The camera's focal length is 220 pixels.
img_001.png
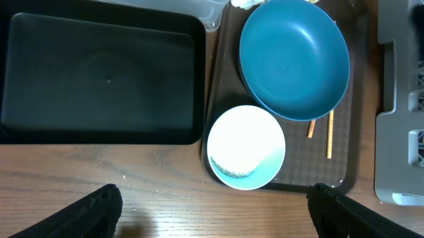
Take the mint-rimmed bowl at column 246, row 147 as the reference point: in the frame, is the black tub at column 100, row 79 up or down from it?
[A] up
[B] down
[A]
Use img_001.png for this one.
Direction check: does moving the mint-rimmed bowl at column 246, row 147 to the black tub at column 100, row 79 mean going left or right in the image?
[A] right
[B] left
[B]
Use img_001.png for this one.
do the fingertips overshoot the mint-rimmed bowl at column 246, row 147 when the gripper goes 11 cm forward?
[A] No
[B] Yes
[A]
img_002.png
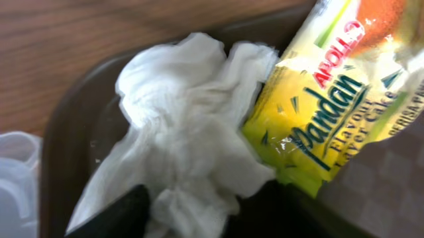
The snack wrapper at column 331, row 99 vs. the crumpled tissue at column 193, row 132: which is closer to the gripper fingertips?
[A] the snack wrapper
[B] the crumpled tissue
[B]
